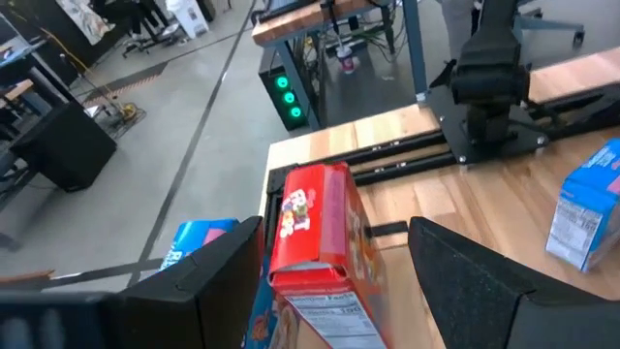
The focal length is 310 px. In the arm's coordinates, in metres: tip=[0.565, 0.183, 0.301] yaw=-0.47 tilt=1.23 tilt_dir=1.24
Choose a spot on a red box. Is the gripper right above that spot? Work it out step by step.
Red box: at (315, 246)
Going straight down, the gripper lands: below the image
Error right in the image ≈ -0.021 m
Error up in the image ≈ 0.019 m
Image right, in the arm's axes = (cos(yaw), sin(yaw)) = (cos(-0.47), sin(-0.47)) = (0.892, -0.453)
Image up, in the arm's axes = (-sin(yaw), cos(yaw)) = (0.453, 0.892)
Move = error right · image right + error up · image up = -0.021 · (0.892, -0.453) + 0.019 · (0.453, 0.892) = (-0.010, 0.026) m
Goal = tip + move = (0.565, 0.183) + (-0.010, 0.026) = (0.555, 0.209) m
Length of the move = √((-0.010)² + 0.026²) = 0.028 m
Lined up (within 0.02 m)? 0.028 ≥ 0.02, so no
